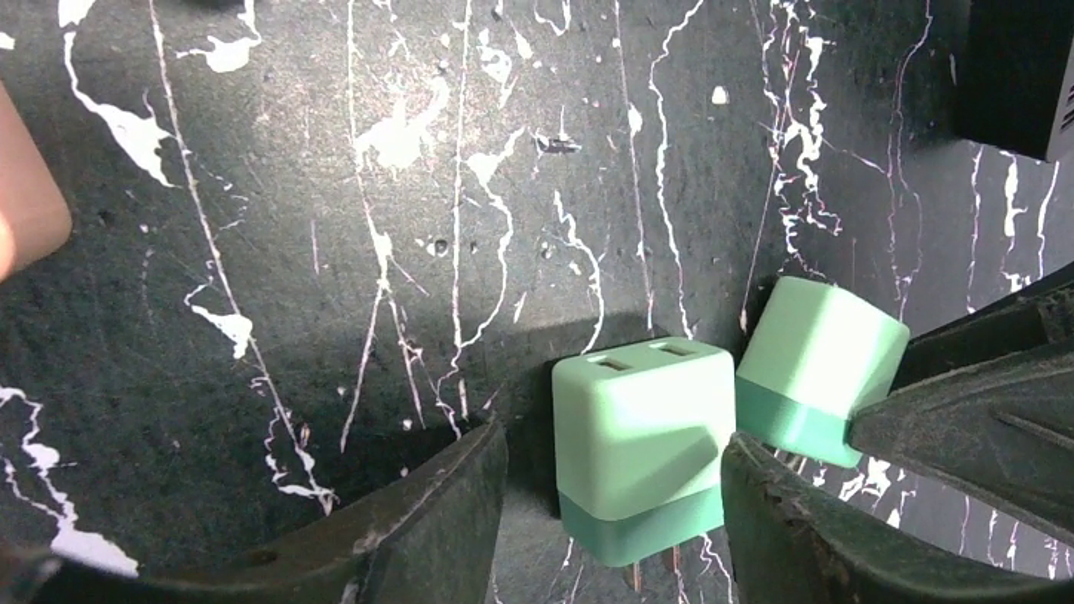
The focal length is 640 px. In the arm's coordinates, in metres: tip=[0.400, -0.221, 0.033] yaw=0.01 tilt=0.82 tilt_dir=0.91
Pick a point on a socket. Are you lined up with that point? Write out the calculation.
Socket: at (1059, 55)
Where the gripper would land if it went straight down: (607, 438)
Error right in the picture ≈ 0.134 m
Error up in the picture ≈ 0.093 m
Picture right, in the arm's axes = (cos(yaw), sin(yaw)) = (cos(0.01), sin(0.01)) = (1.000, 0.010)
Picture up, in the arm's axes = (-sin(yaw), cos(yaw)) = (-0.010, 1.000)
Move = error right · picture right + error up · picture up = 0.134 · (1.000, 0.010) + 0.093 · (-0.010, 1.000) = (0.133, 0.094) m
Target = tip + move = (0.400, -0.221) + (0.133, 0.094) = (0.533, -0.127) m
Distance to move = √(0.133² + 0.094²) = 0.163 m
Lined up (within 0.02 m)? 0.163 ≥ 0.02, so no
